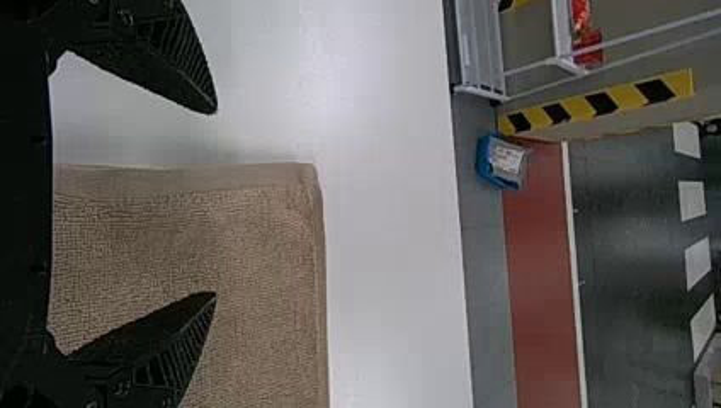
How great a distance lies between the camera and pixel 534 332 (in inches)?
83.78

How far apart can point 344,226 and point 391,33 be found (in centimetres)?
18.3

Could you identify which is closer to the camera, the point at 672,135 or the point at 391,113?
the point at 391,113

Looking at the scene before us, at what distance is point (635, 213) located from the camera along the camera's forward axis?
11.912ft

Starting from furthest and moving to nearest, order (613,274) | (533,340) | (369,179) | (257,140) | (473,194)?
(613,274), (533,340), (473,194), (369,179), (257,140)

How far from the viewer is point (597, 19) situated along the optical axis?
5.213ft

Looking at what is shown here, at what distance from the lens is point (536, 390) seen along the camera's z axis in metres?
2.092

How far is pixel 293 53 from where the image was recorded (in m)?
0.269

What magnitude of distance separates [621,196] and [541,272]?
5.997ft

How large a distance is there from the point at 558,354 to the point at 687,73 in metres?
1.721

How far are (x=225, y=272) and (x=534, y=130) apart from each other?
197.5 cm

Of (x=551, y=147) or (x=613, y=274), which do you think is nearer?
(x=551, y=147)

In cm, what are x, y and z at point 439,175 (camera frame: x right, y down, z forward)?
(7.7, -2.6, 36.2)

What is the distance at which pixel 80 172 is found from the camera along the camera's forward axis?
7.10 inches

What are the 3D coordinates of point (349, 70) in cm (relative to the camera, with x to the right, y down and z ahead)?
(-0.9, -10.8, 30.1)

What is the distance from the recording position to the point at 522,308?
2.048 meters

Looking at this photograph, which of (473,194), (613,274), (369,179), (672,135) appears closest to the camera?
(369,179)

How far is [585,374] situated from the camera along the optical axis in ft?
8.467

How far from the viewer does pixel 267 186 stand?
0.247m

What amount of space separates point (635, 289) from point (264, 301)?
4.258 m

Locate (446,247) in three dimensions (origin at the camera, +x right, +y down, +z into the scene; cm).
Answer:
(8.4, 4.4, 36.3)

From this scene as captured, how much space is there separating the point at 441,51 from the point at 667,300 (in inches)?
212.60

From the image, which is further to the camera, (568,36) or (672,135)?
(672,135)
